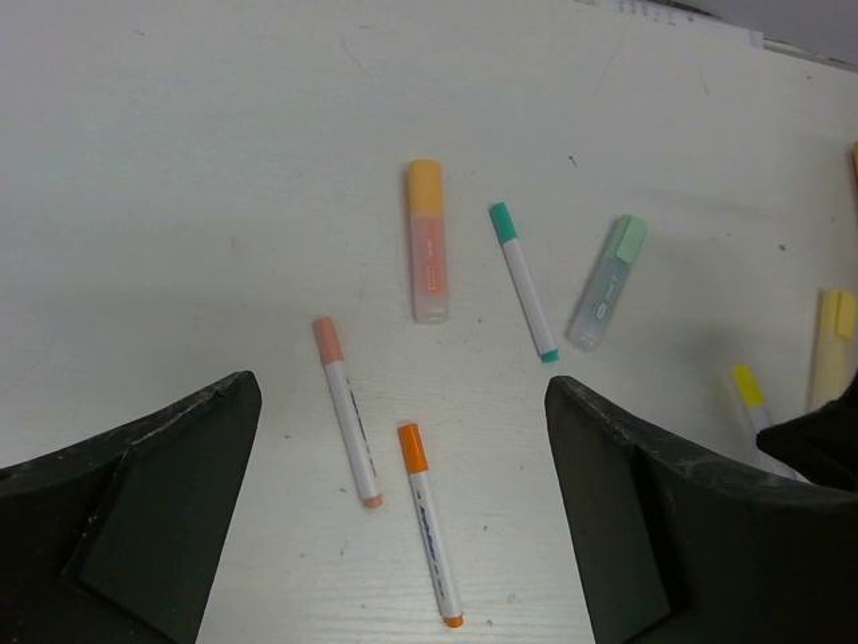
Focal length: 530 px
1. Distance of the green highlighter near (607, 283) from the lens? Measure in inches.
15.3
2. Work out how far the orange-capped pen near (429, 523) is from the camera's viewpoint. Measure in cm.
32.3
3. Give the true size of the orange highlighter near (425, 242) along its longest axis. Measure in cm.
11.7
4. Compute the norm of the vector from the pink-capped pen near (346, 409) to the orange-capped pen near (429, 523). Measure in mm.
87
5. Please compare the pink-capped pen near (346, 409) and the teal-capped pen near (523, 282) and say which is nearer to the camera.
pink-capped pen
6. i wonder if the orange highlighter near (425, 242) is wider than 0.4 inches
Yes.
